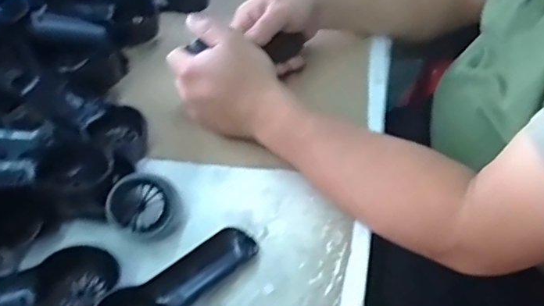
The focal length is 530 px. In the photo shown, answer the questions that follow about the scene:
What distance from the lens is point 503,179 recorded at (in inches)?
15.78

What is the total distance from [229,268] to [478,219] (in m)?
0.214

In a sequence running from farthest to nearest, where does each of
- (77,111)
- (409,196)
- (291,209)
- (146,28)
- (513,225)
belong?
(146,28) → (77,111) → (291,209) → (409,196) → (513,225)

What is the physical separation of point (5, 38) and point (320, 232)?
0.406 metres

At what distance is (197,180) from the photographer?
540 millimetres

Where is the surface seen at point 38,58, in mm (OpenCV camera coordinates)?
(-258, -106, 616)

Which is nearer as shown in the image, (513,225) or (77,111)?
(513,225)

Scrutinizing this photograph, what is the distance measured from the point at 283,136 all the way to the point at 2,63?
1.050ft

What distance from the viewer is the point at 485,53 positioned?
0.572 m

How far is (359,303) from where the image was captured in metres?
0.437

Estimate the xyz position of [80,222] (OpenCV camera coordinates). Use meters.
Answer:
(-0.173, 0.064, 0.497)

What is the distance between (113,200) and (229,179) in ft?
0.389

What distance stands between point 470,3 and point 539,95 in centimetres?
27.3

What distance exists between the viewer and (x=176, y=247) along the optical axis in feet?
1.576

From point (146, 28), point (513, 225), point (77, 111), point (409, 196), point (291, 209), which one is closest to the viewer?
point (513, 225)

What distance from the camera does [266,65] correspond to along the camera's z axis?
0.529 metres

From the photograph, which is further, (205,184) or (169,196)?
(205,184)

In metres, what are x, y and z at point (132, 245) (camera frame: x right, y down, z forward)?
(-0.121, 0.082, 0.473)

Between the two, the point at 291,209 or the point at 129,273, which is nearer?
the point at 129,273

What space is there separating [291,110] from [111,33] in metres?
0.280

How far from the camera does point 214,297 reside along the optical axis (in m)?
0.444

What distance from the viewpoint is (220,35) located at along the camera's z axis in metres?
0.534

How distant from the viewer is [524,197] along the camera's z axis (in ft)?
1.278
